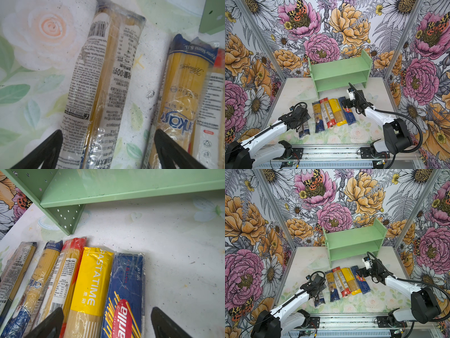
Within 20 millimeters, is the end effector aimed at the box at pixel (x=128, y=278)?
No.
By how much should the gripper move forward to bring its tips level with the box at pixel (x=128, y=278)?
85 millimeters.
